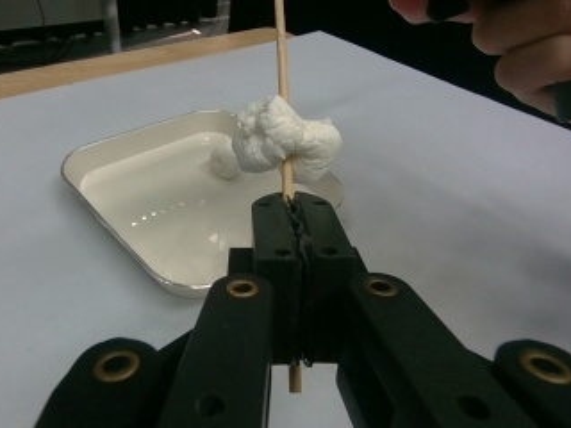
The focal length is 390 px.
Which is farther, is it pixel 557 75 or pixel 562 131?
pixel 562 131

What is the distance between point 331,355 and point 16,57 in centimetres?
212.1

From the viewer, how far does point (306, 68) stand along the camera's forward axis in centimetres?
48.2

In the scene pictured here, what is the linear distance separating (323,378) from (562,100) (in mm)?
157

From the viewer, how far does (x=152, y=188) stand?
0.264 m

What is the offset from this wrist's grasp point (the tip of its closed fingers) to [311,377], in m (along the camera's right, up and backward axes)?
(0.013, -0.071, -0.073)

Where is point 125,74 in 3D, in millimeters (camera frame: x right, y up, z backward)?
(-167, 147, -391)

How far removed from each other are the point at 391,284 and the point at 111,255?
185 millimetres

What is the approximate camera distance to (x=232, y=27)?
140.9cm

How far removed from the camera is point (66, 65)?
0.429 metres

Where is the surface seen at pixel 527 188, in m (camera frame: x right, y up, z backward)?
(0.210, 0.023, -0.357)

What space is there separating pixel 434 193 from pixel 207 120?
7.73 inches

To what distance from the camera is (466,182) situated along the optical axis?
34.6 cm

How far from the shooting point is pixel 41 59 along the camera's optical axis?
5.488 ft

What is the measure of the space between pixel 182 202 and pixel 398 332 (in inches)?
8.51

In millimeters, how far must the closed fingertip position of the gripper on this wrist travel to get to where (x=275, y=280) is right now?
35

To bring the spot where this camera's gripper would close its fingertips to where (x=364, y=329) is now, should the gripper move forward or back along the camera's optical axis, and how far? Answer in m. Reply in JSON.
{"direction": "back", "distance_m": 0.046}

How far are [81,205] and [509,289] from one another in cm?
28.0

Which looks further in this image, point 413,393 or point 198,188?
point 198,188

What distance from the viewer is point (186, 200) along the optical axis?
261 mm

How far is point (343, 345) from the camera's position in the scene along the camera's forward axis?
0.081 metres

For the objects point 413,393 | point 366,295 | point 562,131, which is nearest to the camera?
point 413,393

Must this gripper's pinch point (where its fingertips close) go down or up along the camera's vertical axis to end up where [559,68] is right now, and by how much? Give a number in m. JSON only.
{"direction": "up", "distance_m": 0.063}

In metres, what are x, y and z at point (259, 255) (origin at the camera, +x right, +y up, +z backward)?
(-0.006, -0.009, -0.080)

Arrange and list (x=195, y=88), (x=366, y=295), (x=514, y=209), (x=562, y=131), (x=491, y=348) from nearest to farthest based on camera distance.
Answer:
(x=366, y=295), (x=491, y=348), (x=514, y=209), (x=195, y=88), (x=562, y=131)

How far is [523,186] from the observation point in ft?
1.172
